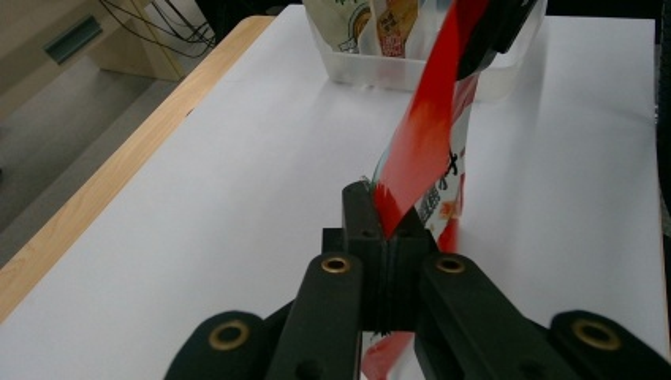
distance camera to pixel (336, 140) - 0.373 m
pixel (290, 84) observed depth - 0.444 m
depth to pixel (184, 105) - 0.492 m
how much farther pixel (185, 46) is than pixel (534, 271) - 1.417 m
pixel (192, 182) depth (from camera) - 0.375 m
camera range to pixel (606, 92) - 0.343 m
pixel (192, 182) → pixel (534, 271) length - 0.335 m
